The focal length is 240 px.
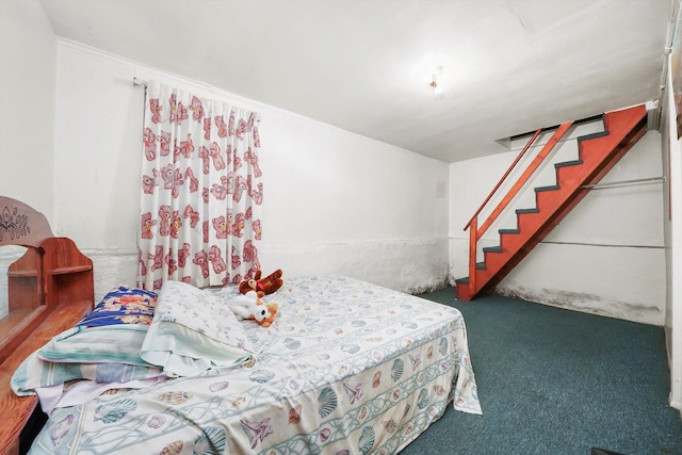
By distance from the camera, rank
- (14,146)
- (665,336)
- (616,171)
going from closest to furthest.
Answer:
(14,146)
(665,336)
(616,171)

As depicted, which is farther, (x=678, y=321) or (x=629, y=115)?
(x=629, y=115)

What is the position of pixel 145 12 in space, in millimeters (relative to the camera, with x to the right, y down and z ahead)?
(-1153, -1270, 1398)

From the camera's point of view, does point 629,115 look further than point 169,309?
Yes

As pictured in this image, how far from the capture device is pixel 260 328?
55.8 inches

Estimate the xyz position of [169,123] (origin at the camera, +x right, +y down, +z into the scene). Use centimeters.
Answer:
(-139, -85, 193)

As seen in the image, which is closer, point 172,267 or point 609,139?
point 172,267

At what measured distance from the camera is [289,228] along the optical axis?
2707 millimetres

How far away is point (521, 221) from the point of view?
314 cm

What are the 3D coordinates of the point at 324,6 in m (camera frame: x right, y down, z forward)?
(-0.09, -1.24, 1.34)

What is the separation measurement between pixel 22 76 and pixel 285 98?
165 centimetres

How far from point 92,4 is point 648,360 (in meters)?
4.62

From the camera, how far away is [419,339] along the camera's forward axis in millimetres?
1297

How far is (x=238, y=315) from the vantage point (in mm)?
1542

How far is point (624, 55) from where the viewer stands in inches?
67.6

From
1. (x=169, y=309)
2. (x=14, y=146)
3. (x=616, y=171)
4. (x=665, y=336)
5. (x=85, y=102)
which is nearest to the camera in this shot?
(x=169, y=309)

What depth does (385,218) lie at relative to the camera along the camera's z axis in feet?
11.9

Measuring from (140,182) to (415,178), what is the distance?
359cm

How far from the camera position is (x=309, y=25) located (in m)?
1.47

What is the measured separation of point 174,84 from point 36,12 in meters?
0.75

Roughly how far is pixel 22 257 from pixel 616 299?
5.23 m

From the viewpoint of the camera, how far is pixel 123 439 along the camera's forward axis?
24.3 inches

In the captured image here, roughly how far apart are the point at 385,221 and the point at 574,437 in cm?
272
